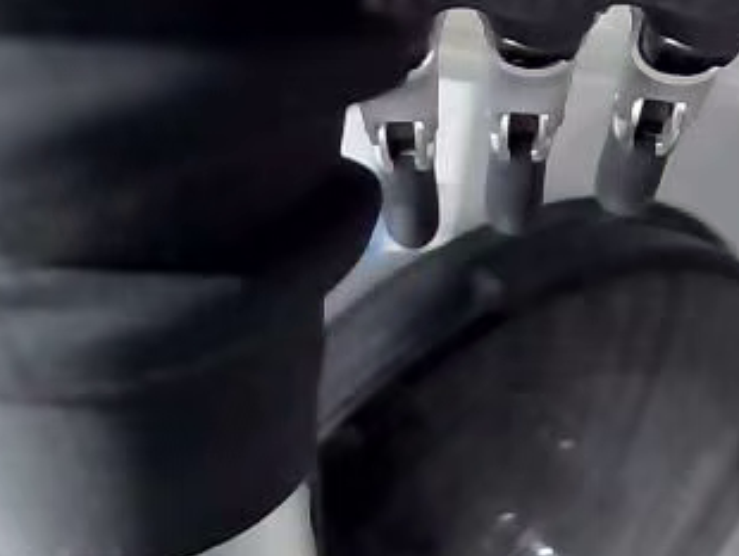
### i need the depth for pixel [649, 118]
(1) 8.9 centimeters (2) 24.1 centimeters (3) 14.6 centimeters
3

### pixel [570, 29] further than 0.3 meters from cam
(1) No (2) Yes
1

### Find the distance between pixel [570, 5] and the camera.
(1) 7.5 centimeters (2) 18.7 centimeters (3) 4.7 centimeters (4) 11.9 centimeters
1

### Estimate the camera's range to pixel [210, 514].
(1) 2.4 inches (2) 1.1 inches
1

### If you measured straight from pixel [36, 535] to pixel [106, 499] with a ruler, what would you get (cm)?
0.7 centimeters

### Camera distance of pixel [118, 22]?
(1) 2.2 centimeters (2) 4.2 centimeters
2

